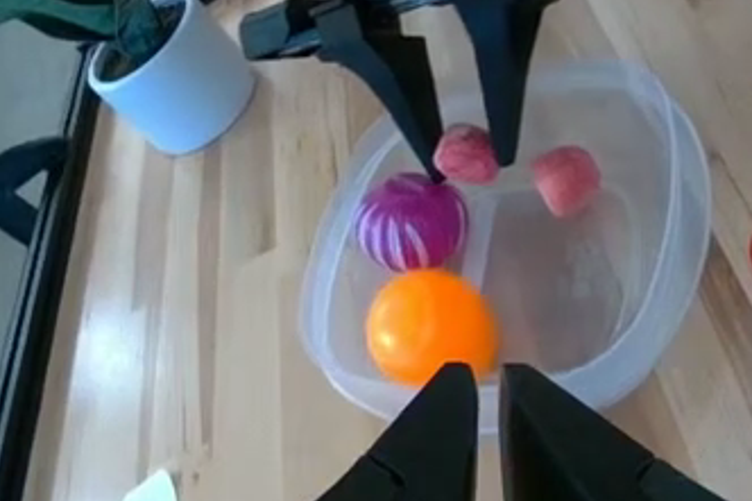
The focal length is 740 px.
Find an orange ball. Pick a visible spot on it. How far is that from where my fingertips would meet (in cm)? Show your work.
Where the fingertips would meet: pixel (499, 403), depth ≈ 11.0 cm
Orange ball: pixel (429, 323), depth ≈ 29.4 cm
Ahead = object depth - fingertip depth = 29.4 - 11.0 = 18.4 cm
Right of the fingertips ≈ -1.1 cm
Down from the fingertips ≈ 0.0 cm
Straight-line distance = √(ahead² + right² + down²) = √(18.4² + (-1.1)² + 0.0²) = 18.4 cm
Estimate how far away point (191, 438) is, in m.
0.38
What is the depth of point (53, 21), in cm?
44.5
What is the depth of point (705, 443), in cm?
25.9
